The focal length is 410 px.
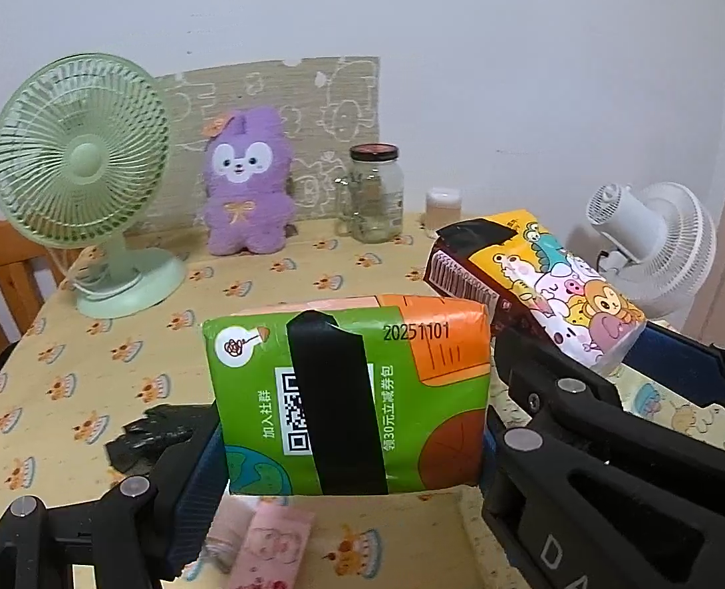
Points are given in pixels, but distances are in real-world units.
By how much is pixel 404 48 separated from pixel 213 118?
33.0 centimetres

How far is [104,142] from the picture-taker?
1.096ft

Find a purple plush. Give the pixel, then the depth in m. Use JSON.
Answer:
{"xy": [247, 180], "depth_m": 0.550}

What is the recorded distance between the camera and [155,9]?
0.46 m

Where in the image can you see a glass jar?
[374,199]

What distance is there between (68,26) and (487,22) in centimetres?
70.9

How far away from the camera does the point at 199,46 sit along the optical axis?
0.52 m

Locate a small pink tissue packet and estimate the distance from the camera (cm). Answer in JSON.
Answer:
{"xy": [267, 567], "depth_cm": 20.6}

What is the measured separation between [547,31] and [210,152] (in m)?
0.64

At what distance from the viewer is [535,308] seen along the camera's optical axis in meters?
0.12

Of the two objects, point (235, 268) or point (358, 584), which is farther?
point (235, 268)

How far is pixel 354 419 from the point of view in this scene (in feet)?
0.32

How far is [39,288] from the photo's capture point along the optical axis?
63.6cm

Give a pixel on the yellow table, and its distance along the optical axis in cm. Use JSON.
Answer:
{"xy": [281, 286], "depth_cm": 51.3}

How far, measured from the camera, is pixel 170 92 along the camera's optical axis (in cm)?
54.3

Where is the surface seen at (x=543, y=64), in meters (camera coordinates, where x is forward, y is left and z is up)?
(0.624, -0.341, 0.430)

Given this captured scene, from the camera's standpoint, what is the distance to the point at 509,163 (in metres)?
0.72

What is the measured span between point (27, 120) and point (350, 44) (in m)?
0.48

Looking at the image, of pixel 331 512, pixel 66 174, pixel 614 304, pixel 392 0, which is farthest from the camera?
pixel 392 0

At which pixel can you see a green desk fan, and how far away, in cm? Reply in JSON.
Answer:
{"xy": [88, 180], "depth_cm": 33.5}

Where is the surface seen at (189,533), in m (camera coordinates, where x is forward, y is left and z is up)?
(0.068, 0.035, -0.049)

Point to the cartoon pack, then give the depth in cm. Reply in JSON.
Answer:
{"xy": [540, 279], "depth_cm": 12.7}

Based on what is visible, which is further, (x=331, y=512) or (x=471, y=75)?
(x=471, y=75)
